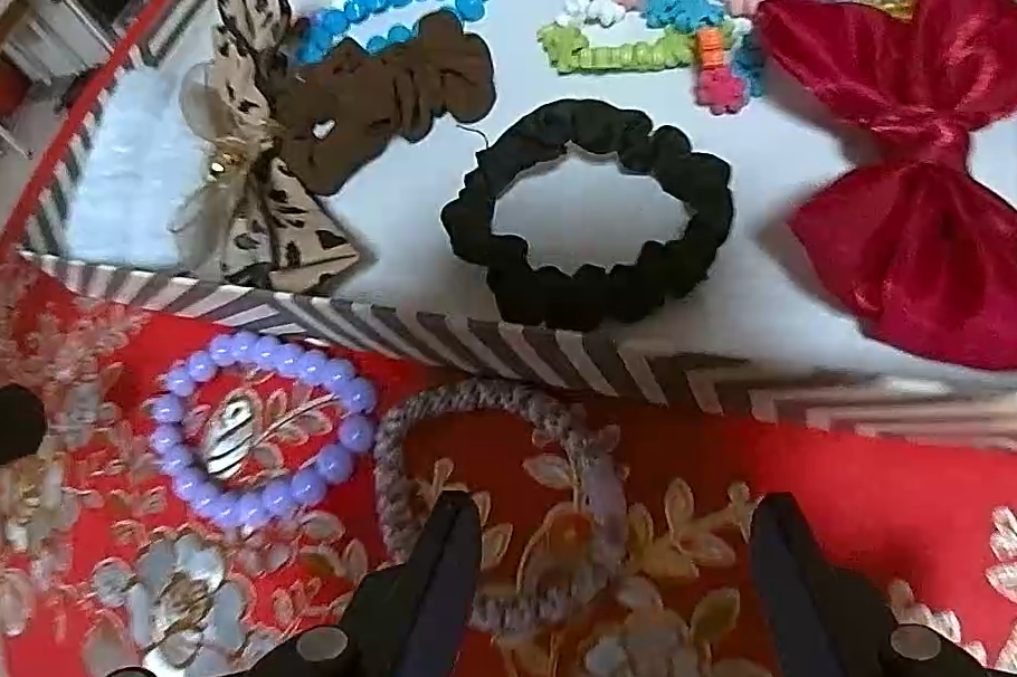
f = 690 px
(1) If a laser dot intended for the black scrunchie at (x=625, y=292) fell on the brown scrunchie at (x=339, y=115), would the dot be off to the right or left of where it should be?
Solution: left
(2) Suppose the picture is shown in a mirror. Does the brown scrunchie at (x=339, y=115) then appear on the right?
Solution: yes
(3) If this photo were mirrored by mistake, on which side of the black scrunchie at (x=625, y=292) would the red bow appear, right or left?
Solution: left
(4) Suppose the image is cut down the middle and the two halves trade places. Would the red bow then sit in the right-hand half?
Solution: no
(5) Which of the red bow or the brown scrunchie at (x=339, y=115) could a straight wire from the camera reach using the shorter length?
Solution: the red bow
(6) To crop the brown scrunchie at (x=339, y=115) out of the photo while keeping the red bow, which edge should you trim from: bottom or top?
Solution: top
